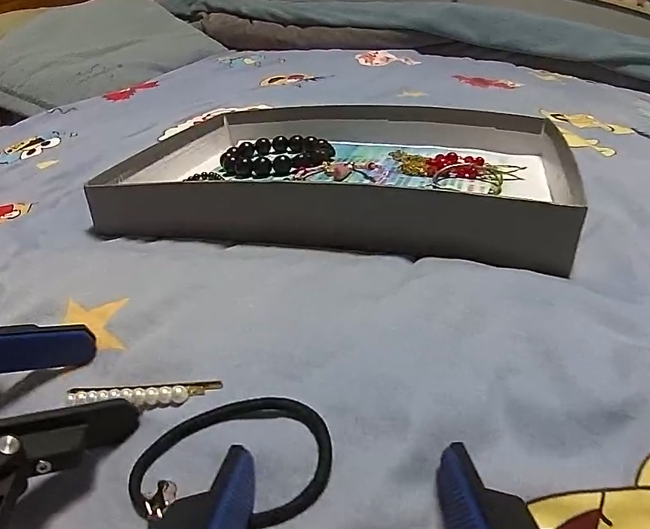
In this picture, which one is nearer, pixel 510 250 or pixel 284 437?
pixel 284 437

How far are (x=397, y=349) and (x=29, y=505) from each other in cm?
13.8

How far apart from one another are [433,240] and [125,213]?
0.609ft

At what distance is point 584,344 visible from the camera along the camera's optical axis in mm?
141

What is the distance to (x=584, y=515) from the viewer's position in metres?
0.092

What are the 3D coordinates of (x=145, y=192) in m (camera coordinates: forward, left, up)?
(0.258, 0.105, 0.045)

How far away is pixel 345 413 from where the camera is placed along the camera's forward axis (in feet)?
0.428

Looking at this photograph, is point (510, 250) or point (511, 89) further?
point (511, 89)

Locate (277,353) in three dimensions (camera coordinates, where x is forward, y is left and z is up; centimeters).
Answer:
(15.9, 1.6, -3.1)

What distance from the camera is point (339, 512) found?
104mm

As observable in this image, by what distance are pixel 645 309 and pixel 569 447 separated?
89mm

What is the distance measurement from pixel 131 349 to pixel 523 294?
0.522ft

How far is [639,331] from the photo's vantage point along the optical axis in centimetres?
14.5

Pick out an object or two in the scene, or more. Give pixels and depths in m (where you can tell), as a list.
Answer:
- hair tie [272,444]
- cartoon-print sheet [611,377]: 0.125 m
- folded blanket [499,29]: 1.042 m

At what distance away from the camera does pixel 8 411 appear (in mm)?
152

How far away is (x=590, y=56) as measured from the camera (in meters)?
0.941

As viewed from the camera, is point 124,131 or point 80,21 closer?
point 124,131

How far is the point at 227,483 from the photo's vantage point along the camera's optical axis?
9.6 cm
